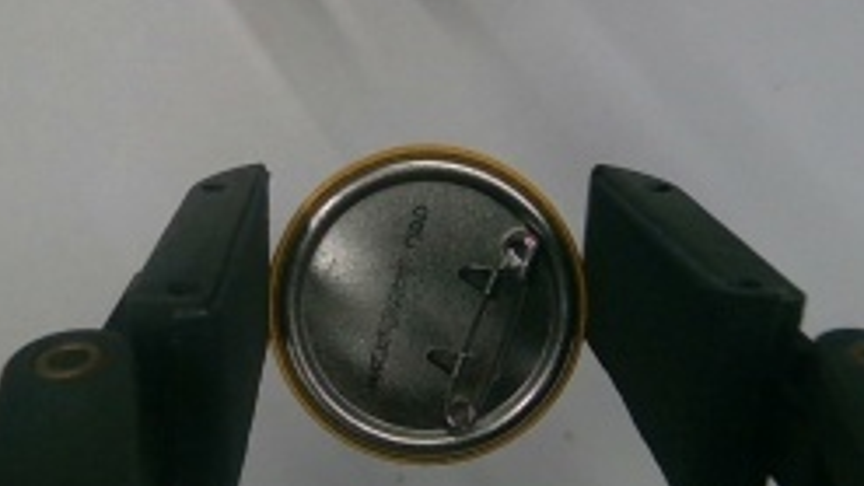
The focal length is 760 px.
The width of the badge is 3.5 cm.
